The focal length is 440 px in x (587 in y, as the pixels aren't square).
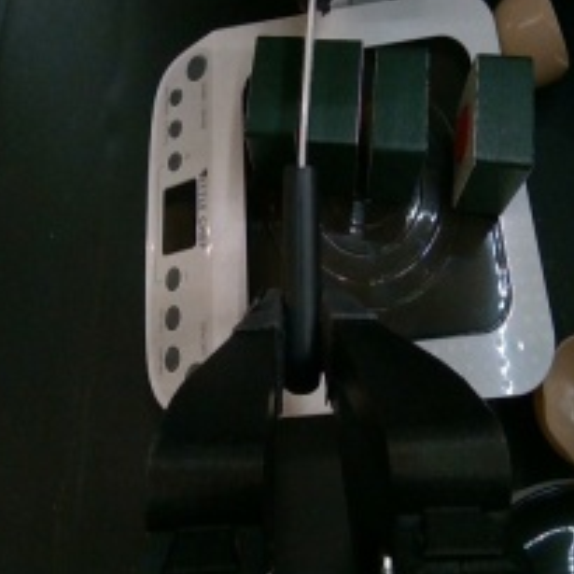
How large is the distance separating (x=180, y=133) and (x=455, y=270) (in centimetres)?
15.4

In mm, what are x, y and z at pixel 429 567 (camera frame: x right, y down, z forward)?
(22, 33, 70)

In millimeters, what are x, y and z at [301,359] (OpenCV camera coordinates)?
(4, 16, 127)

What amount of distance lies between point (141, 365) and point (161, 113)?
0.11 m

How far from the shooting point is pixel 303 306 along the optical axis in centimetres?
12.9

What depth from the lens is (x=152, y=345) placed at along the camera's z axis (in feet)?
0.73

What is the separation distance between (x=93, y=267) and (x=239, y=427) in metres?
0.21

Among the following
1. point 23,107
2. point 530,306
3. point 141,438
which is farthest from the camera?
point 23,107

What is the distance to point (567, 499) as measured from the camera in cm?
15.9

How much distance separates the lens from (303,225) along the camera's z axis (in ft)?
0.43

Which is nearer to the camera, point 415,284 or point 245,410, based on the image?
point 245,410

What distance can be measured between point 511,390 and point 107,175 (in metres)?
0.24

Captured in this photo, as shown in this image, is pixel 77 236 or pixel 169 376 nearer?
pixel 169 376

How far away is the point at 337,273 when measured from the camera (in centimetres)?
21.5

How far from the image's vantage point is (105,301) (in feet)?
0.83

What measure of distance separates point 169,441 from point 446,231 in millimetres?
171

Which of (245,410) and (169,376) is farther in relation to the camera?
(169,376)

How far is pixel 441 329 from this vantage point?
0.664ft

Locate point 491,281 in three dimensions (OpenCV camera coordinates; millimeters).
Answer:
(94, -2, 204)

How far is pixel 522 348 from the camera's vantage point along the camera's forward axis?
0.20 metres

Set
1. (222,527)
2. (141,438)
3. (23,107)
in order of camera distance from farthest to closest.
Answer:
(23,107), (141,438), (222,527)

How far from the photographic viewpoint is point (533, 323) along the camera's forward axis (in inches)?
7.77
